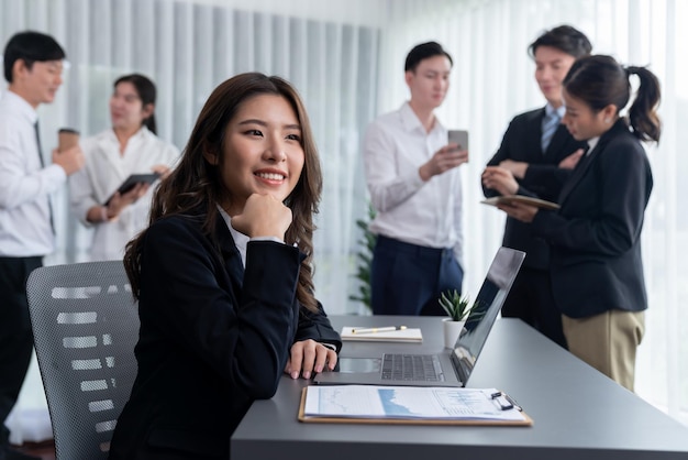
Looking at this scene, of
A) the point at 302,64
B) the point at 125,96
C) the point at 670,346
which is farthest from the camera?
the point at 302,64

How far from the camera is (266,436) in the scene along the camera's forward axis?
111 cm

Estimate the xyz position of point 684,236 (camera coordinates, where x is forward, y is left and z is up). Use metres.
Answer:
(3.01, -1.38, -0.02)

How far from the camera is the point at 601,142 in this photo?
2584 millimetres

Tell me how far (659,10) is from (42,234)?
2912 millimetres

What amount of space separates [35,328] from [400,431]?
83 cm

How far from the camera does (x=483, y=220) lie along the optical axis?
4.29m

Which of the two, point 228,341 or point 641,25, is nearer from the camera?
point 228,341

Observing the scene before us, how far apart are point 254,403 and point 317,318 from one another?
53 cm

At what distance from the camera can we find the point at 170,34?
4387mm

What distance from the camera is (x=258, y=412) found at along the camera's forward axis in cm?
125

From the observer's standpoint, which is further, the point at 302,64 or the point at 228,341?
the point at 302,64

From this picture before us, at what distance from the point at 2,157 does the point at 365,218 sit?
2.30m

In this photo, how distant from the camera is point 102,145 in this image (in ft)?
12.8

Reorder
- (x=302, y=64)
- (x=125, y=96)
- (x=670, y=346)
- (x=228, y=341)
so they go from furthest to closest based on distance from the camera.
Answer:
(x=302, y=64) → (x=125, y=96) → (x=670, y=346) → (x=228, y=341)

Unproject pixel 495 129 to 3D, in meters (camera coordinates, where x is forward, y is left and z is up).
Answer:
(4.19, -0.86, 0.57)

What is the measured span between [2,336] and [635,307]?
265cm

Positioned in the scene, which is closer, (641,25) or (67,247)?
(641,25)

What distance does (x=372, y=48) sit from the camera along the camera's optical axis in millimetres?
4871

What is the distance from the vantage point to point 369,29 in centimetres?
487

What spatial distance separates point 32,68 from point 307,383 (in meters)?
2.61

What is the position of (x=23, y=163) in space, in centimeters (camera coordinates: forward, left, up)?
(336, 145, 30)

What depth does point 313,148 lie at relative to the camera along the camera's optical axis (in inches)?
67.4
